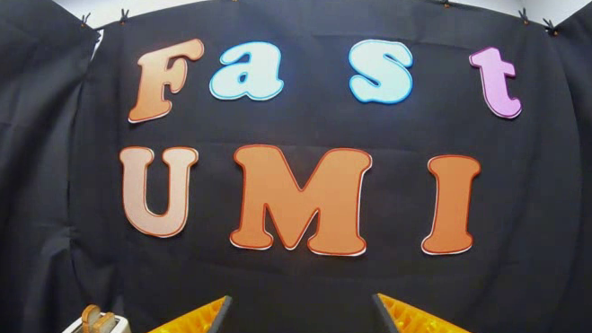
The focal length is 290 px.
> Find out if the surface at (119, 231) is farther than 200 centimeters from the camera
no
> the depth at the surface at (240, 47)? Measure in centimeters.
around 77.1 centimeters
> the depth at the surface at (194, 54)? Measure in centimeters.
around 79.3 centimeters
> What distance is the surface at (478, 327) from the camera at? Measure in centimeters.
around 60.7 centimeters
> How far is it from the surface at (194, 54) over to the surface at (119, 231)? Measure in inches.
around 25.8 inches
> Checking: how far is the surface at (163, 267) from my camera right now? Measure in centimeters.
around 73.0 centimeters
